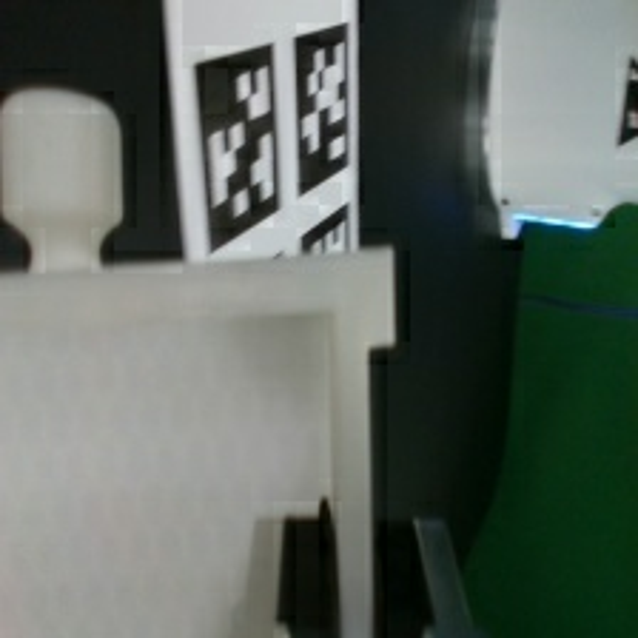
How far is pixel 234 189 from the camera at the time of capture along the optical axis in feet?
0.719

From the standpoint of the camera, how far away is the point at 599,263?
626mm

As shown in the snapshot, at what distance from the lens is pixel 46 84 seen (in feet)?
0.498

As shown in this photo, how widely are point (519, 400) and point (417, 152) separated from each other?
0.417m

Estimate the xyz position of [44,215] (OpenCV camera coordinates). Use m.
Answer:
(-0.063, -0.012, 0.101)

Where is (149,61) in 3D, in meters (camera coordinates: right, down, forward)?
(-0.069, -0.056, 0.179)

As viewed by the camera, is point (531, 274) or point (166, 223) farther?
point (531, 274)

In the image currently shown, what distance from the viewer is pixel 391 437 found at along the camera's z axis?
1.260 feet

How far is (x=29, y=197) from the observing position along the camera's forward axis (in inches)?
3.94

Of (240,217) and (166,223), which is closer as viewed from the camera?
(166,223)

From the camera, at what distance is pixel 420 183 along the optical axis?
1.206 feet

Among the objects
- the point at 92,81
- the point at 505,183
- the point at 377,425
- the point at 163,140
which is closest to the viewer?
the point at 92,81

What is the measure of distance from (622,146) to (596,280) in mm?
307

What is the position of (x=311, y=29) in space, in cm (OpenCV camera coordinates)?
(-0.6, -8.8, 24.7)

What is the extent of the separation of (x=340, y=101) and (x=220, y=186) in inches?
3.69

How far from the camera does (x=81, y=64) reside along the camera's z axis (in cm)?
15.9

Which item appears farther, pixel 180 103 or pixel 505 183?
pixel 505 183

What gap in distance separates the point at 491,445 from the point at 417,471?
22.9cm

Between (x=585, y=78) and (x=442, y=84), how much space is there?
0.113 meters

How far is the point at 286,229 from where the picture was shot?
9.89 inches

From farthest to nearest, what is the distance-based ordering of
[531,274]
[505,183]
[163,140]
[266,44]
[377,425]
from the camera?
[531,274] → [505,183] → [377,425] → [266,44] → [163,140]

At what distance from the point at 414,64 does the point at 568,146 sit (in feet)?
0.487

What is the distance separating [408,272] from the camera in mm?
372
